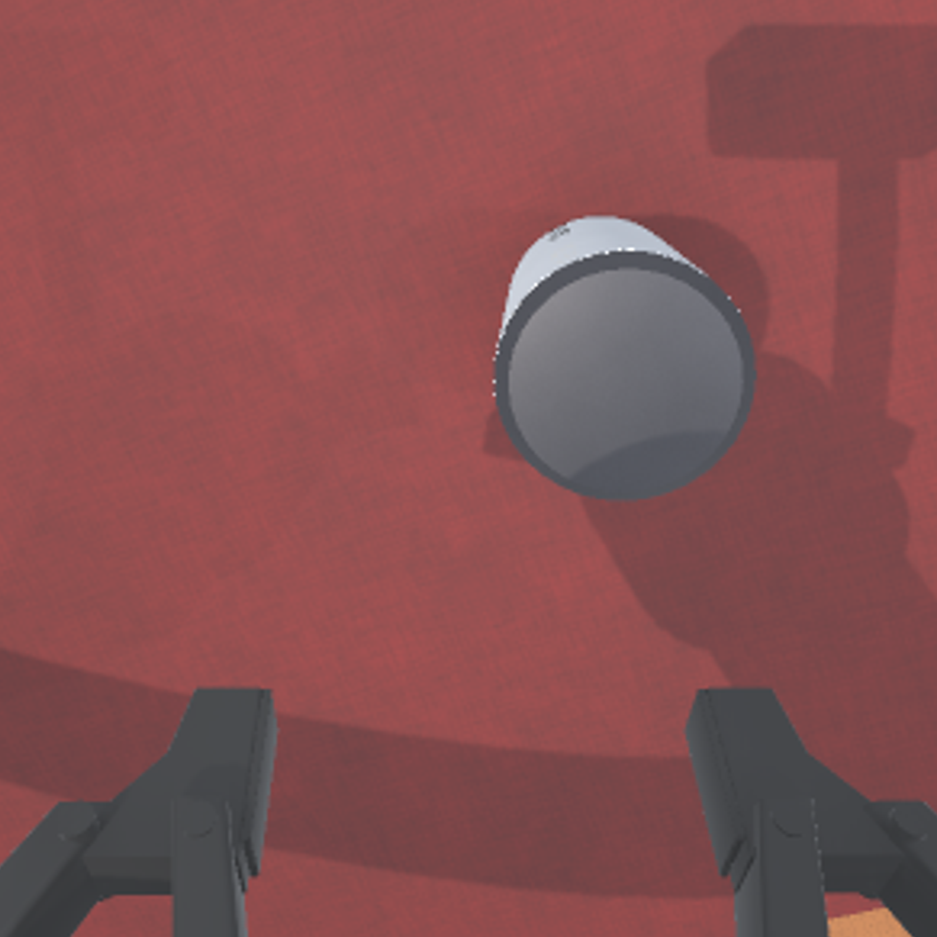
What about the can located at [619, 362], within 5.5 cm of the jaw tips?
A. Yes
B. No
B. No
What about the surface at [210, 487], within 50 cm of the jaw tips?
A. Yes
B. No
A. Yes
